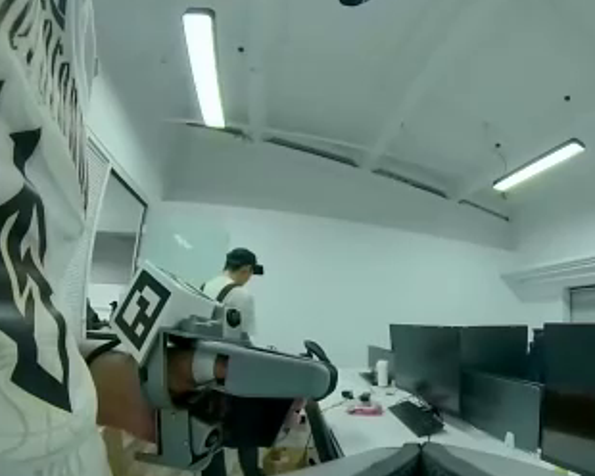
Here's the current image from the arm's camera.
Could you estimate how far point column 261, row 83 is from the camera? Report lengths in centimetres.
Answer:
Somewhere near 298.7 cm.
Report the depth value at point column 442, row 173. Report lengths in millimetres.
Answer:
I'd say 4004 mm.
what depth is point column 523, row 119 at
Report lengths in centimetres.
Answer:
Roughly 248.2 cm.
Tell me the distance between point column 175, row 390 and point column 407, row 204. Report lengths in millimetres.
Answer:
My estimate is 4198 mm.
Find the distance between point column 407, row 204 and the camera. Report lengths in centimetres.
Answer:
About 403.1 cm.
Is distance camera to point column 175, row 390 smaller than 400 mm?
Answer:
yep
